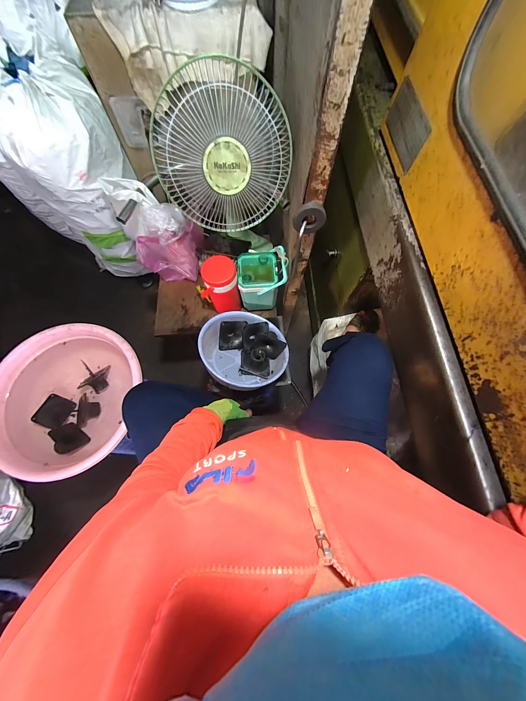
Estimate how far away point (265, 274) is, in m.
0.749
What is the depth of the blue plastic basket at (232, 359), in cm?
75.2
